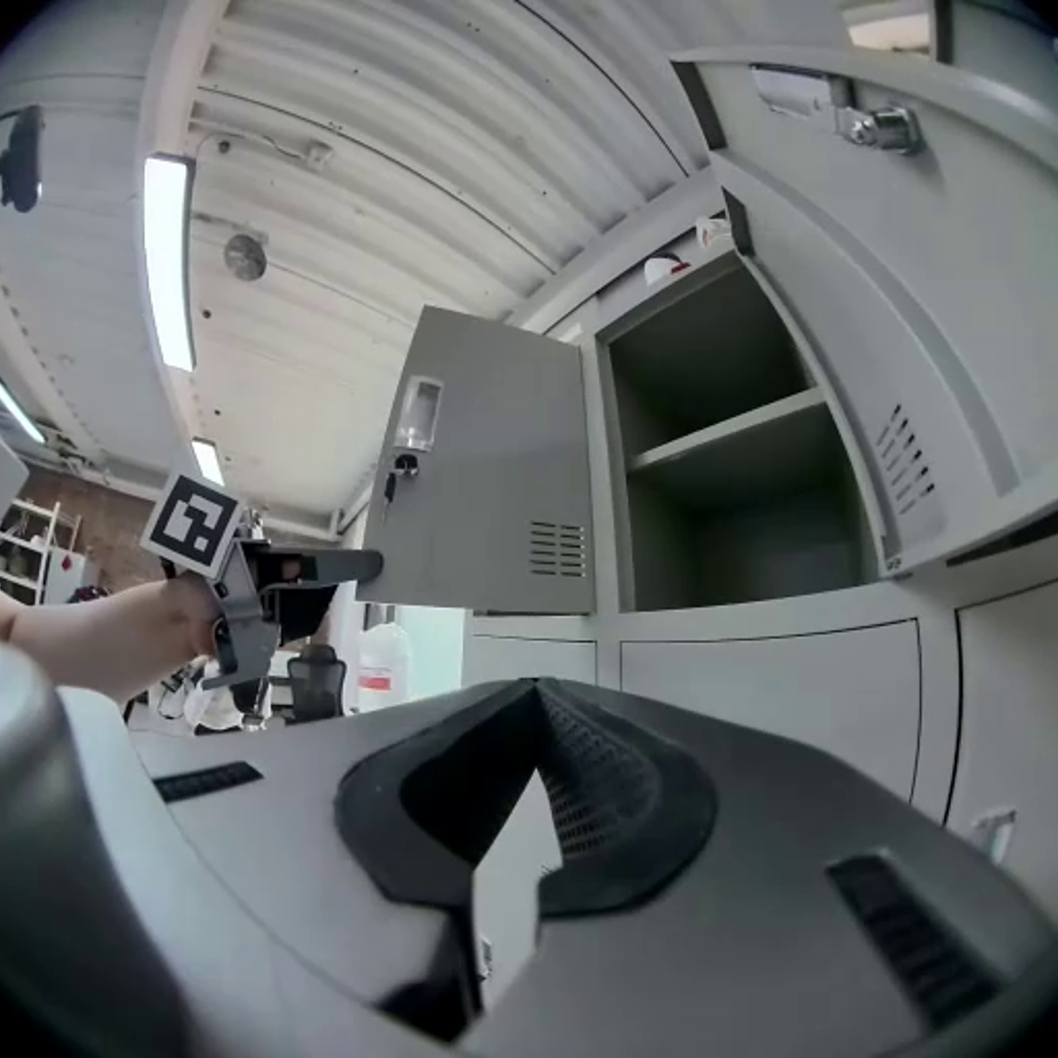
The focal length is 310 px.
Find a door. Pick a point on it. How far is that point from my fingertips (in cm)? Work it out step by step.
Where the fingertips would meet: pixel (516, 672), depth ≈ 10.7 cm
Door: pixel (494, 484), depth ≈ 33.8 cm
Ahead = object depth − fingertip depth = 33.8 − 10.7 = 23.1 cm
Right of the fingertips ≈ -3.8 cm
Down from the fingertips ≈ -9.8 cm
Distance = √(ahead² + right² + down²) = √(23.1² + (-3.8)² + (-9.8)²) = 25.4 cm
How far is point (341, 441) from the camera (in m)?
2.51
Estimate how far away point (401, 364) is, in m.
1.76
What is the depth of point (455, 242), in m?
1.08
